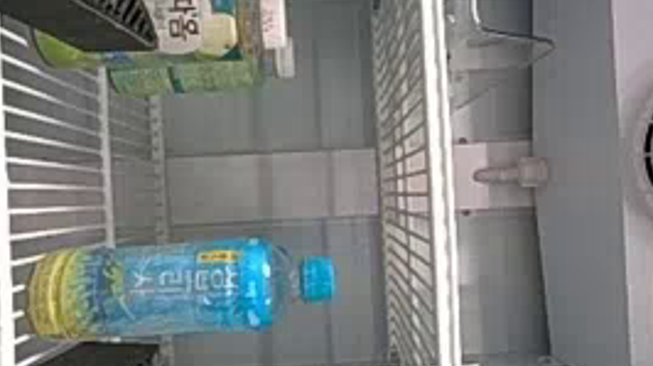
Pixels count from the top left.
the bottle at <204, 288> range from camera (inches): 14.1
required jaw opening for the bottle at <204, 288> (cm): 6.1
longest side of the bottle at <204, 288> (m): 0.208
